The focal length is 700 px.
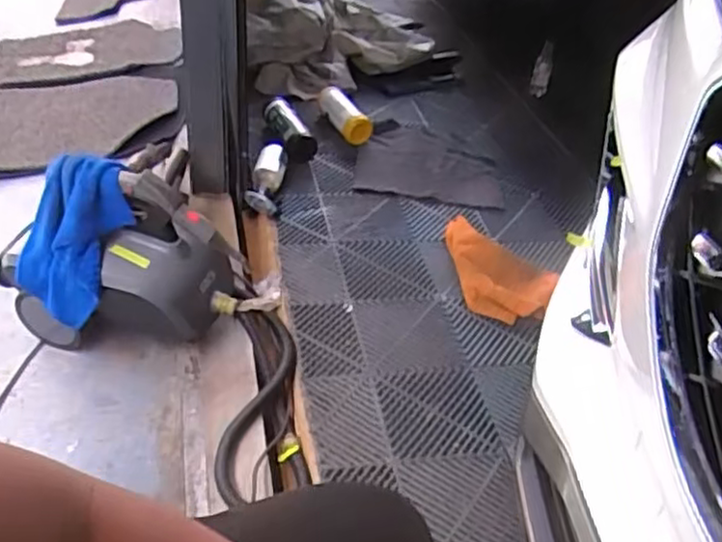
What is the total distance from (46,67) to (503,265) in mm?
1526

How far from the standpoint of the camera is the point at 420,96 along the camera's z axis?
2186 millimetres

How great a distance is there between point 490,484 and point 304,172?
3.163 feet

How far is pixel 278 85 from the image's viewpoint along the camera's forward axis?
2.132 meters

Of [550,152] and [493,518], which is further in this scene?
[550,152]

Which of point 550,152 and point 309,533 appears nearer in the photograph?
point 309,533

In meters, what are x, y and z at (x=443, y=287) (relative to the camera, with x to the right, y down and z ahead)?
(0.180, 0.037, 1.536)

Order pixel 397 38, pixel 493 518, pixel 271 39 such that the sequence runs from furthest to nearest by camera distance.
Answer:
pixel 397 38 > pixel 271 39 > pixel 493 518

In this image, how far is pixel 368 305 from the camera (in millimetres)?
1464

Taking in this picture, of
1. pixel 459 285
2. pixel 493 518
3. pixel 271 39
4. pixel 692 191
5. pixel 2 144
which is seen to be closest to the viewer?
pixel 692 191

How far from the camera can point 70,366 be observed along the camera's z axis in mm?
1319

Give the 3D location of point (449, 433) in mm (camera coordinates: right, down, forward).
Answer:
(155, 285, 1236)

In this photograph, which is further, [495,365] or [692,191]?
[495,365]

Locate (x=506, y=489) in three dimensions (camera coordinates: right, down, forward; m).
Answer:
(0.236, 0.355, 1.147)

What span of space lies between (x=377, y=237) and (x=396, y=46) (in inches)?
35.19

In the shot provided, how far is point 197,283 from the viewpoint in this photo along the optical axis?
125.4 centimetres

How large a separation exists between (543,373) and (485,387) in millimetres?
473

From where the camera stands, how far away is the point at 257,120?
6.250 feet

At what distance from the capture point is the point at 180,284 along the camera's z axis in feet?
4.051

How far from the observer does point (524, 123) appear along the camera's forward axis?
205.7 centimetres

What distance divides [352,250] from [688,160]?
1115mm

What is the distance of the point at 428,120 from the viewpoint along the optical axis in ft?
6.808

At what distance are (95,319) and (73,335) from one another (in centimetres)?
4.8
